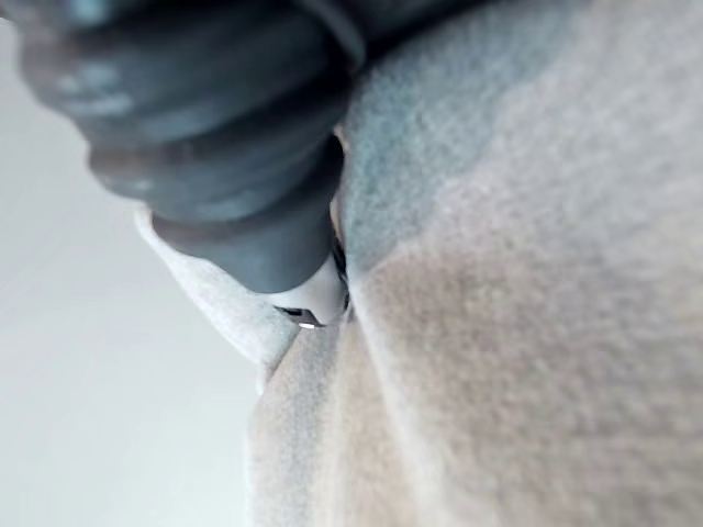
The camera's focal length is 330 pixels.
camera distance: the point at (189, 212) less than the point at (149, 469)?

yes

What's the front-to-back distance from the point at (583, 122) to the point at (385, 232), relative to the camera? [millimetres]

about 23 millimetres

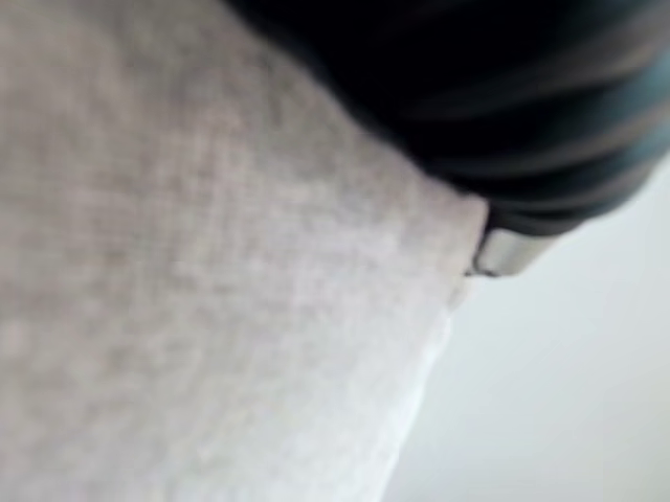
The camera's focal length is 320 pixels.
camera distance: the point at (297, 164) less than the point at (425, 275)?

yes

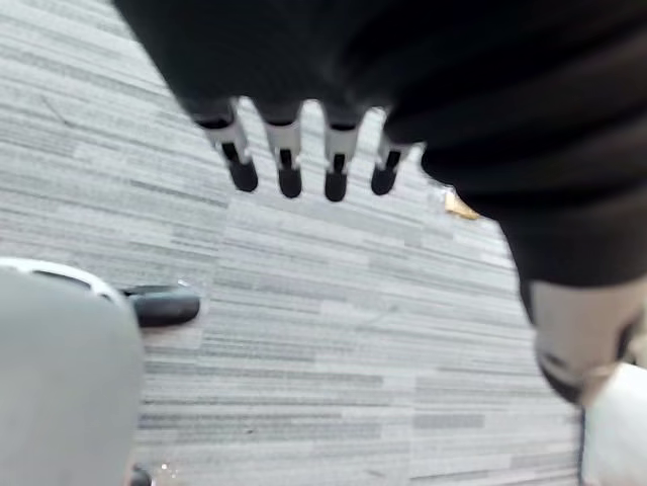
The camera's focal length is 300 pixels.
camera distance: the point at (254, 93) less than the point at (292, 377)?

yes

